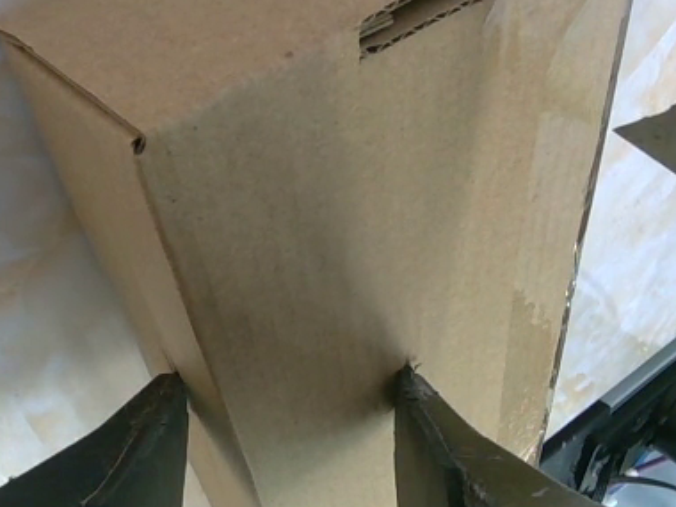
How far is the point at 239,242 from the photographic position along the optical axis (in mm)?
90

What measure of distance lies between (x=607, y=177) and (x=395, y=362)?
0.605 ft

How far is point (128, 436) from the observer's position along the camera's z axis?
0.102m

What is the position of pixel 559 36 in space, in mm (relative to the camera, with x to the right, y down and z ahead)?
(35, -34, 115)

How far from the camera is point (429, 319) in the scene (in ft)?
0.441

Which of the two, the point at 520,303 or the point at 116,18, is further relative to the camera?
the point at 520,303

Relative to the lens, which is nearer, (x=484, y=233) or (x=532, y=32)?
(x=532, y=32)

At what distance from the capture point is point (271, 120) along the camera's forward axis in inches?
3.28

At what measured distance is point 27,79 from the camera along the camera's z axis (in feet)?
0.334

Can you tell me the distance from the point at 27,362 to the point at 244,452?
0.055 m

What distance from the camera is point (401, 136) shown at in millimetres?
101

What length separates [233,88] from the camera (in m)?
0.078

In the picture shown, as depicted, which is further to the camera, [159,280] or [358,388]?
[358,388]

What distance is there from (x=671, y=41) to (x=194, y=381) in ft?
0.744

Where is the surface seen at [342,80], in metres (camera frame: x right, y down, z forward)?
(0.000, -0.021, 0.088)

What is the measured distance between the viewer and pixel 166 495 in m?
0.114

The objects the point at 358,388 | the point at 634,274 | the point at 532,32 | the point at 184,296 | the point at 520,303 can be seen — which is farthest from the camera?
the point at 634,274

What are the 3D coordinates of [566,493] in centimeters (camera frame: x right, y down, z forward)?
(2.8, 2.9, 8.5)

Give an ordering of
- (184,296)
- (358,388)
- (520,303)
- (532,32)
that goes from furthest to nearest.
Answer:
(520,303) → (358,388) → (532,32) → (184,296)

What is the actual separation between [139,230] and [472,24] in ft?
0.176

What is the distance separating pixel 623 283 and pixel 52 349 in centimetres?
29.8

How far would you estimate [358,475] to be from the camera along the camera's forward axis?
0.149 m

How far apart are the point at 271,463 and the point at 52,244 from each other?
0.059 metres
